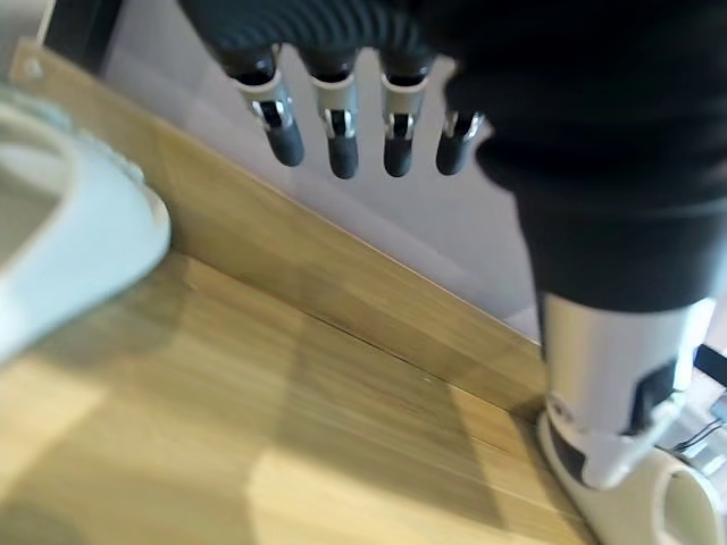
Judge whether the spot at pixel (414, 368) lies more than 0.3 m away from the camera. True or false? True.
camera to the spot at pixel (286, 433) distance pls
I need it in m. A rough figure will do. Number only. 0.26
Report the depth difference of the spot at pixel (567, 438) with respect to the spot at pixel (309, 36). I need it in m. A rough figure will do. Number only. 0.04
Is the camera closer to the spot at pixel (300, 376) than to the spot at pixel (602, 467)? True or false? False.
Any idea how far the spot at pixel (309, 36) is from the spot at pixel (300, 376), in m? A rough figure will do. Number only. 0.27
